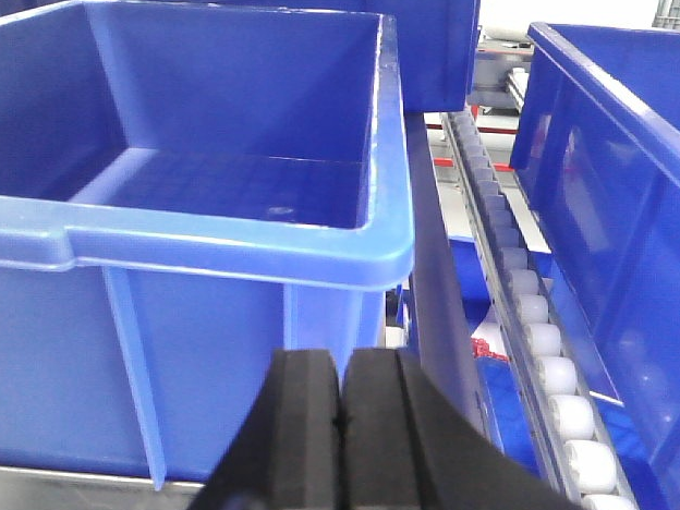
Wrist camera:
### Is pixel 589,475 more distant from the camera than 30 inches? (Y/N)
N

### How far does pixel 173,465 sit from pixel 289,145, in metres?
Around 0.422 metres

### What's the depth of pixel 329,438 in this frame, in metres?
Around 0.082 metres

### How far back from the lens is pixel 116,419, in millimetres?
Around 259 millimetres

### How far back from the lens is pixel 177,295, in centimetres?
Around 21.1 centimetres

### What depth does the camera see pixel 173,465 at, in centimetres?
Around 27.3 centimetres

